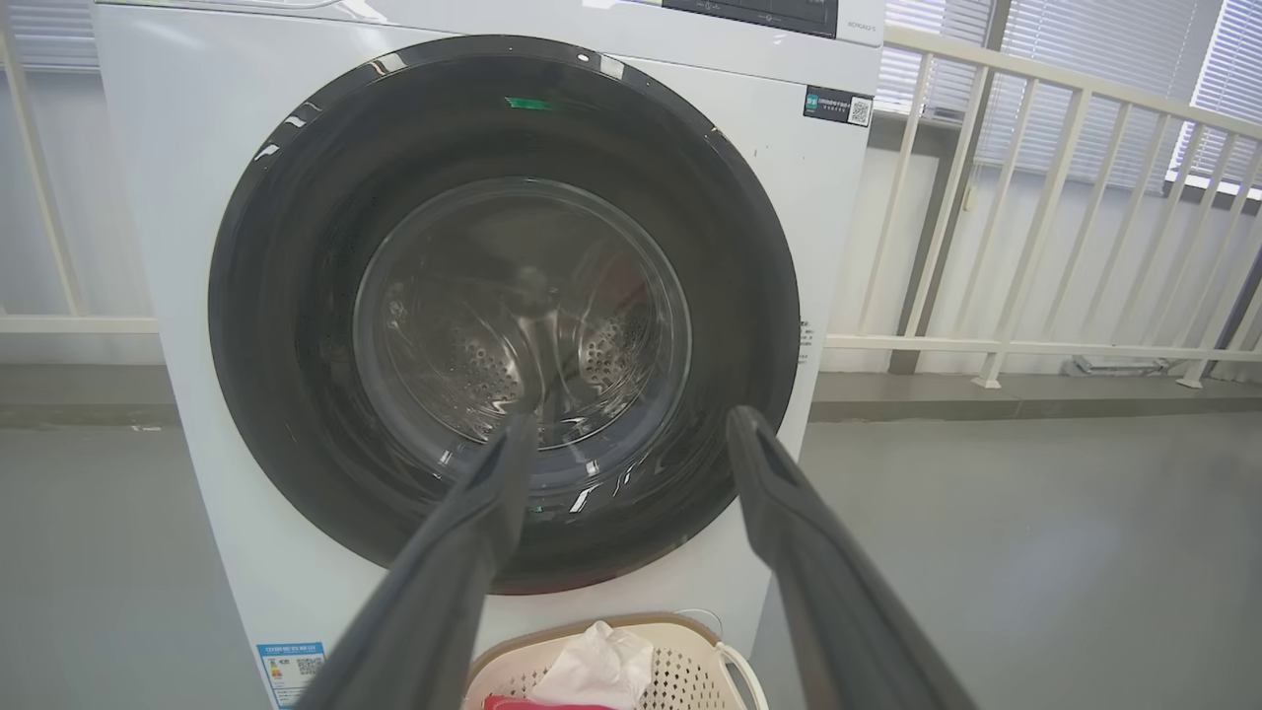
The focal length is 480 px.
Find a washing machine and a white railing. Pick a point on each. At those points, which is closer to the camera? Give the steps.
Washing machine: at (493, 203), depth ≈ 42.2 cm
White railing: at (1150, 343), depth ≈ 170.3 cm
Comparison: 42.2 < 170.3
Answer: washing machine
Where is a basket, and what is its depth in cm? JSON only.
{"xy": [497, 681], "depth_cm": 53.9}
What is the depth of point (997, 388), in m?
1.654
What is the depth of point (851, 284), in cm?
145.6
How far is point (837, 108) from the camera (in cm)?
41.7
